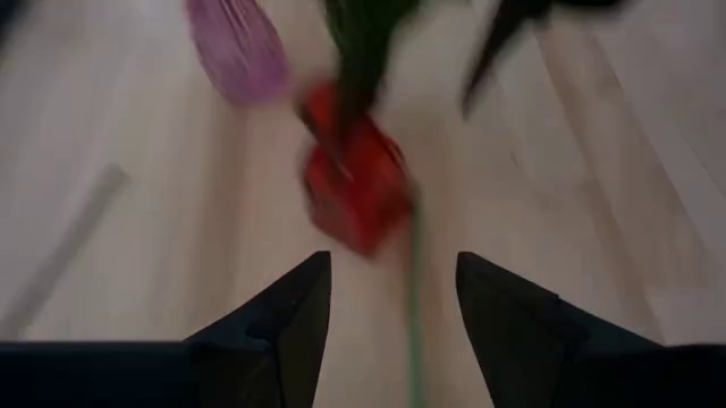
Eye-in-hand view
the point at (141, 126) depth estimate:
0.308 m.
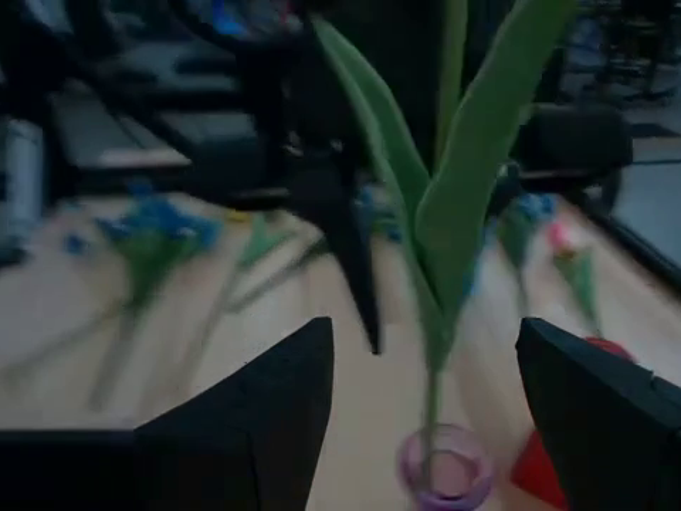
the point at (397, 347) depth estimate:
0.411 m.
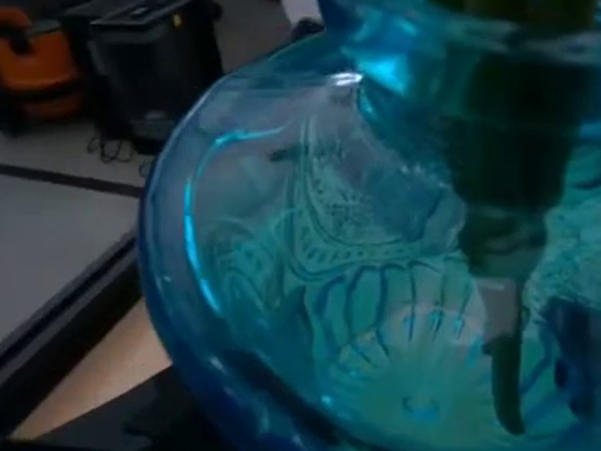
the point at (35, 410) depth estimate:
0.215 m.
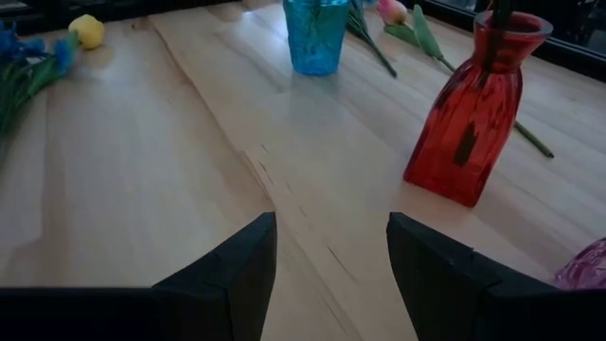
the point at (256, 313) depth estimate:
0.077 m.
